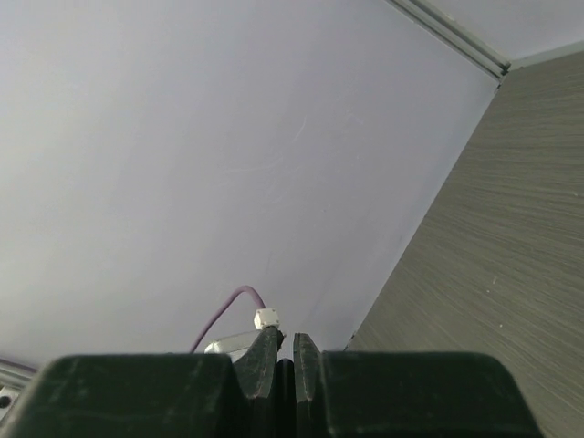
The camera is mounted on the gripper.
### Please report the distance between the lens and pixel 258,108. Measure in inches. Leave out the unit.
23.7

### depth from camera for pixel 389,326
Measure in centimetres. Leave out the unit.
58.0

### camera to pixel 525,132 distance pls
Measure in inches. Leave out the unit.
19.2

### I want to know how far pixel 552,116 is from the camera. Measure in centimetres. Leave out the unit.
45.8

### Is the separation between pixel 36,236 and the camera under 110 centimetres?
yes

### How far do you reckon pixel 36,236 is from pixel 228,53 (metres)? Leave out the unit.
0.427

